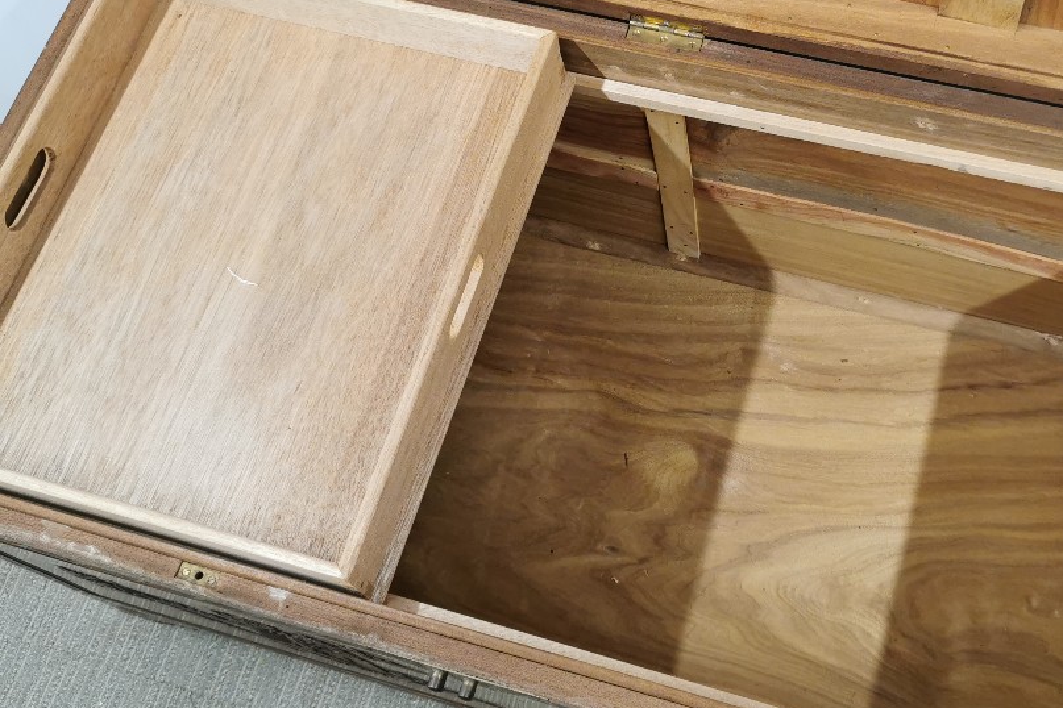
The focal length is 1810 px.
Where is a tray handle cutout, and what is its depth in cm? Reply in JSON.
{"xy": [466, 296], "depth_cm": 149.0}
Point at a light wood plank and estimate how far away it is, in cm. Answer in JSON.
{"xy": [738, 5], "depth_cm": 150.1}
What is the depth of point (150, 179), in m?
1.562
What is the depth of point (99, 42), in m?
1.574
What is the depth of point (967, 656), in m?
1.748
